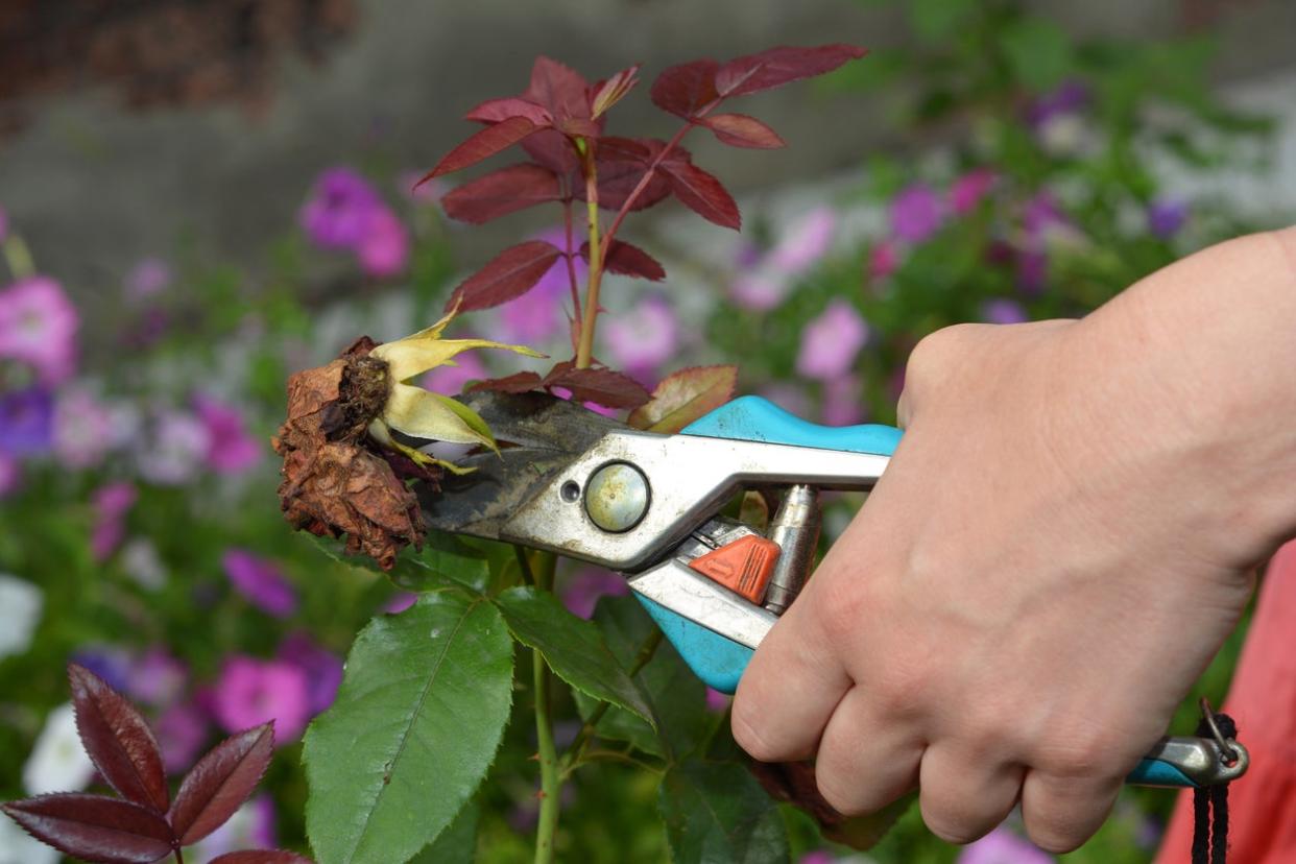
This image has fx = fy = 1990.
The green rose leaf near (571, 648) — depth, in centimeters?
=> around 39.9 centimeters
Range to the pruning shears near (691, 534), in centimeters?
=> around 43.5 centimeters
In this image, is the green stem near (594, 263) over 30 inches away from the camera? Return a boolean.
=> false
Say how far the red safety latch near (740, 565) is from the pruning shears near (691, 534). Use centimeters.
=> around 1.4 centimeters
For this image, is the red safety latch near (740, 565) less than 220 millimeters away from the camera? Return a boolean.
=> false
